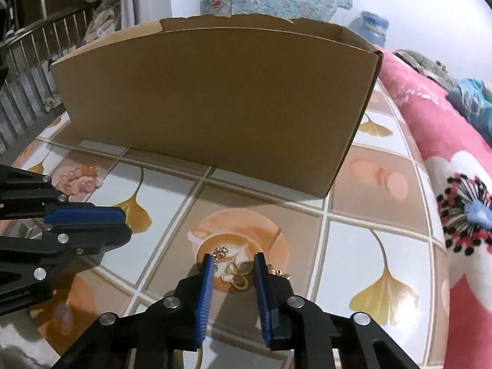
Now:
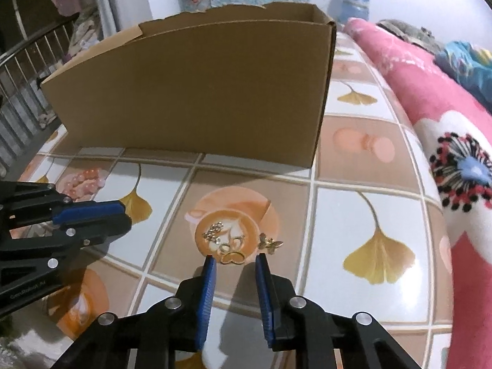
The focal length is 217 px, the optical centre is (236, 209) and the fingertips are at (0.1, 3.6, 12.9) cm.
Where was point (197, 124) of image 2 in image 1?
[212, 135]
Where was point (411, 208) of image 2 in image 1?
[419, 250]
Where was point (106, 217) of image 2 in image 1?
[104, 225]
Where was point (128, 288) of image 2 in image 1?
[119, 305]
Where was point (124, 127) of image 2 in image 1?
[131, 126]
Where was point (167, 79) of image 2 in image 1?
[185, 81]
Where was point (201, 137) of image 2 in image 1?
[212, 149]
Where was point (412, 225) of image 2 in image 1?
[418, 268]
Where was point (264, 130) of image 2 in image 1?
[284, 152]
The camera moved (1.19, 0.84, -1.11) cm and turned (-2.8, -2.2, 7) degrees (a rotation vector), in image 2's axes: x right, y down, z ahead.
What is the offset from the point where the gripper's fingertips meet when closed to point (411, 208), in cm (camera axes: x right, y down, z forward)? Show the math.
In image 1: (419, 250)
Lens distortion: too large to triangulate
Estimated depth ≈ 12.3 cm
Right of the camera ≈ 13.0 cm
Down from the camera ≈ -0.1 cm
From the fingertips = (right, down, depth) - fingertips = (13.0, -0.1, 12.3) - (0.1, 3.6, 12.9) = (12.9, -3.7, -0.6) cm
Would the fingertips close on that exact spot? no
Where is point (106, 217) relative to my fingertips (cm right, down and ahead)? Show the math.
In image 1: (104, 225)
Lens distortion: too large to triangulate
Estimated depth ≈ 13.3 cm
Right of the camera ≈ -9.2 cm
Down from the camera ≈ 0.5 cm
From the fingertips = (right, down, depth) - fingertips = (-9.2, 0.5, 13.3) - (0.1, 3.6, 12.9) = (-9.3, -3.1, 0.4) cm
Would the fingertips close on that exact spot? no
